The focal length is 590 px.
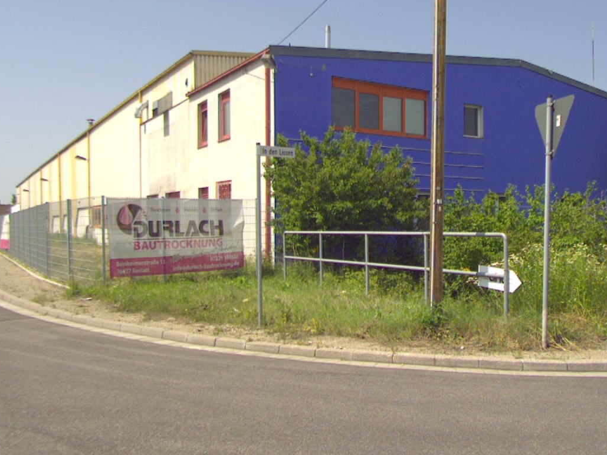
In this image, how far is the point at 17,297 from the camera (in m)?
12.7

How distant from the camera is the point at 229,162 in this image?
20.3 m

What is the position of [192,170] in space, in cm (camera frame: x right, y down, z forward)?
(-440, -218, 2349)

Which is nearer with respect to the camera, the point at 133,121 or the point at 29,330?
the point at 29,330

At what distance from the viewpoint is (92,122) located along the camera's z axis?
134 feet

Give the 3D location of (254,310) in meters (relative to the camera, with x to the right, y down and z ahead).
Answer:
(-0.77, 1.28, 9.31)

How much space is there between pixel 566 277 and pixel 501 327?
246 cm

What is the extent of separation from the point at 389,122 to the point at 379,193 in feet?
14.3

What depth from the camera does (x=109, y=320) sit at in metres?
9.47

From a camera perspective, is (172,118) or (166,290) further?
(172,118)

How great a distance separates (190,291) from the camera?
36.7 ft

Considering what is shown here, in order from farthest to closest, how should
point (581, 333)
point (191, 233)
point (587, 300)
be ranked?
1. point (191, 233)
2. point (587, 300)
3. point (581, 333)

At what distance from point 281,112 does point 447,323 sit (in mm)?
10824

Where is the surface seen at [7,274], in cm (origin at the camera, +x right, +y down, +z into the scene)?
(-933, 145, 1877)

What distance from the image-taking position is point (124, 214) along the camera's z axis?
44.4ft

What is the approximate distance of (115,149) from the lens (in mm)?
36014

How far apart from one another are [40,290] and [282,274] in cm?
580

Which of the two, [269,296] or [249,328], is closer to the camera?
[249,328]

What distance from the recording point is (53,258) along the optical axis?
16.3 meters

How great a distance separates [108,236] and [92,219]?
484mm

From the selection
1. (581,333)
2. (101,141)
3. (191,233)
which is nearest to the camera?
(581,333)

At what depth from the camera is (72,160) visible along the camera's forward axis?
49.6m

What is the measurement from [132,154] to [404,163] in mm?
20156
